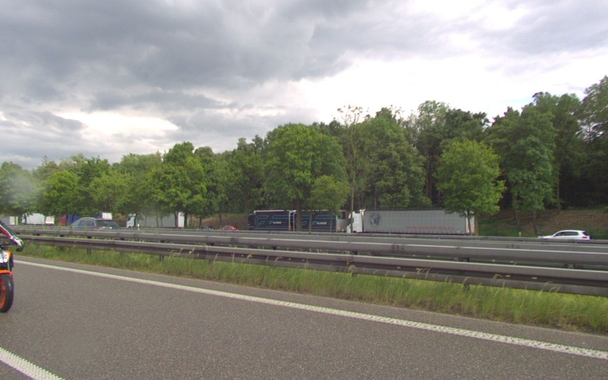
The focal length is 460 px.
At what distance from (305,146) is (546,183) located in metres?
29.4

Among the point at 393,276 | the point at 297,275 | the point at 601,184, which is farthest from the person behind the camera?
the point at 601,184

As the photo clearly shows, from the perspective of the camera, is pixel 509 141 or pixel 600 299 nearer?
pixel 600 299

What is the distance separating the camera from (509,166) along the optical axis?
203 ft

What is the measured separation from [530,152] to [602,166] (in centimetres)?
2563

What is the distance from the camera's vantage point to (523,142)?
56901 mm

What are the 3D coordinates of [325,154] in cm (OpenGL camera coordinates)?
(209, 350, -4765)

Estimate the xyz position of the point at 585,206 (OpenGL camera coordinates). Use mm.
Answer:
(45220, -2553, -77662)

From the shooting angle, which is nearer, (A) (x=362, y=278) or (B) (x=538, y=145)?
(A) (x=362, y=278)

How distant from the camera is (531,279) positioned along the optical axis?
6.46 m

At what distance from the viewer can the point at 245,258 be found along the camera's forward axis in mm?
9712

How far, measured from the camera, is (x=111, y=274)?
34.9 ft

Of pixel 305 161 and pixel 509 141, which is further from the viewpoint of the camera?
pixel 509 141

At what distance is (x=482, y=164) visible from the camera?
3733 cm

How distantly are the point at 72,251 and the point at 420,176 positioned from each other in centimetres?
5343

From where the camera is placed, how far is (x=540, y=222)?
63.0 m

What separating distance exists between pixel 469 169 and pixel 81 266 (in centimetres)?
3277

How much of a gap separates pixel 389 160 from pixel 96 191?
45752 millimetres

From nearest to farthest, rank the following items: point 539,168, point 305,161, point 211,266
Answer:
point 211,266 → point 305,161 → point 539,168

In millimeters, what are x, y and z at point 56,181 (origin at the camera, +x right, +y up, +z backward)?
(-42347, 1459, -76798)

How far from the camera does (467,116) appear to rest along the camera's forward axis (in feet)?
251

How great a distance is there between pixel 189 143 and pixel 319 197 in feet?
89.6

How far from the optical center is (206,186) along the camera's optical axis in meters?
62.0
